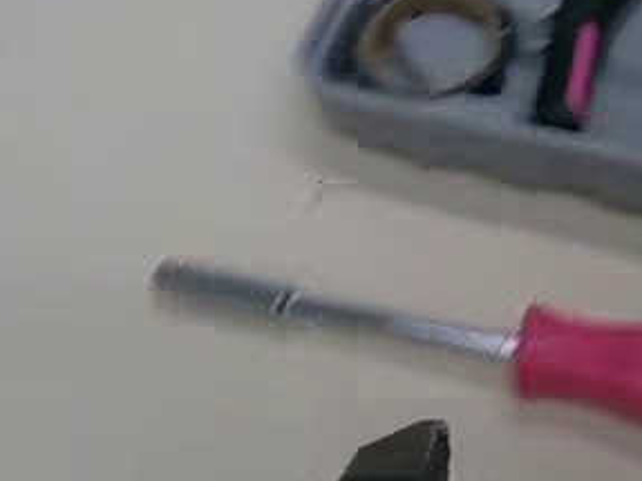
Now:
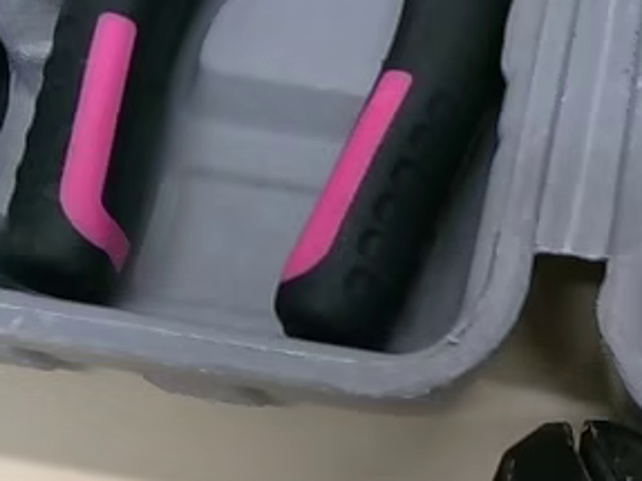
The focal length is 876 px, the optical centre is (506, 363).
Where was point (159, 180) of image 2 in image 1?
[589, 104]
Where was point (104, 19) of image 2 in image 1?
[581, 26]
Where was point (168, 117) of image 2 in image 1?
[594, 78]
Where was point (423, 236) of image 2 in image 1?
out of view
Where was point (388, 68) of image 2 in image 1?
out of view
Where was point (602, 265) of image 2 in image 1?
out of view
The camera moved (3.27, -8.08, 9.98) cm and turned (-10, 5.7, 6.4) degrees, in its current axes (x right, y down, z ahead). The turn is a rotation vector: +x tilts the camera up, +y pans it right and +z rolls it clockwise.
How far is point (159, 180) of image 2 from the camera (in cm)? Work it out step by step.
Same point in image 1: (589, 104)
Lens distortion: small
With the camera's turn undone = (589, 104) rotated by (10, -5.7, -6.4) degrees = (464, -75)
Shift in x = 464 - 159 = 305 px
Pixels from centre = 464 - 506 = -42 px
Depth = (focal length * move right - pixels from centre * move ahead) / shift = (876 * 3.27 - (-42) * 9.98) / 305 = (2864.52 - (-419.16)) / 305 = 3283.68 / 305 = 10.8 cm
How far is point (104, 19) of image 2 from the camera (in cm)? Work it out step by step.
Same point in image 1: (581, 26)
Lens distortion: too large to triangulate
Depth by eye: about 9.9 cm
